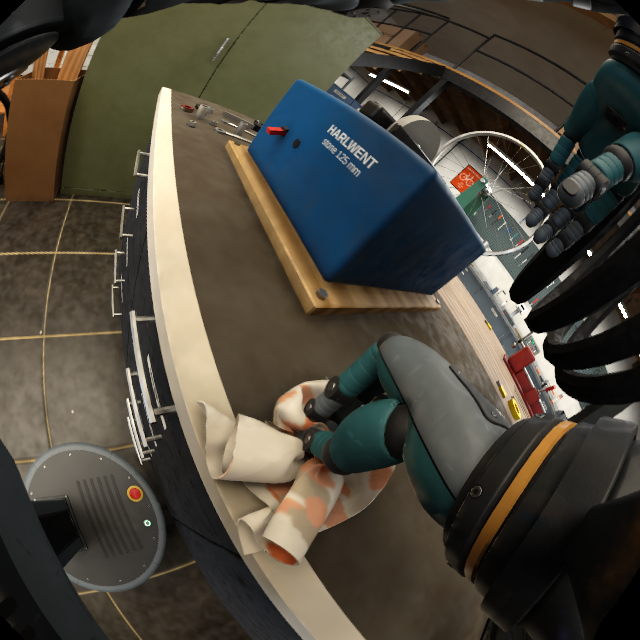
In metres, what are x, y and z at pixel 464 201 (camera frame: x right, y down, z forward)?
(0.621, -0.509, 0.930)

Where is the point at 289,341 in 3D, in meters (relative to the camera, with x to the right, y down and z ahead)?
(-0.028, 0.019, 0.236)

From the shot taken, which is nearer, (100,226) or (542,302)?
(542,302)

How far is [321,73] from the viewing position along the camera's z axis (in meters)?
1.117

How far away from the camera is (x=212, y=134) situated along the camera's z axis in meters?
0.419

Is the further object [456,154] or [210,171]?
[456,154]

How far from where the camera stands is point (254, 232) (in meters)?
0.302

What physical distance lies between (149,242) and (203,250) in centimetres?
6.0

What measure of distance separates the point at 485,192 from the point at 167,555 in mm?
1923

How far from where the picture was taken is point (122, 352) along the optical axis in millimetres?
864

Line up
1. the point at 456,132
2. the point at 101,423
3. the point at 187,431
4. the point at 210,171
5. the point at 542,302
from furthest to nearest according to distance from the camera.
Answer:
the point at 456,132, the point at 101,423, the point at 542,302, the point at 210,171, the point at 187,431

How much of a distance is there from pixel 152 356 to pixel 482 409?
0.428 meters

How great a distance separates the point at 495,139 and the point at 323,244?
4.310 metres

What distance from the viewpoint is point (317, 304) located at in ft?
0.866

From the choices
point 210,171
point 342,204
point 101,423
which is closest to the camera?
point 342,204

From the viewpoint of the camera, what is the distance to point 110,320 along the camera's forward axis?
34.98 inches

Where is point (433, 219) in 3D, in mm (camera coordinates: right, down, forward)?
(131, -116, 267)

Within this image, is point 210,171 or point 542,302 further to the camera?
point 542,302

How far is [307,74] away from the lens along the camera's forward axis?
109.8 centimetres

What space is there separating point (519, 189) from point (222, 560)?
5019mm

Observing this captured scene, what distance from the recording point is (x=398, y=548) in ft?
0.532

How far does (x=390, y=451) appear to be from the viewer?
89 millimetres

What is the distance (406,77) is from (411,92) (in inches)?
17.08
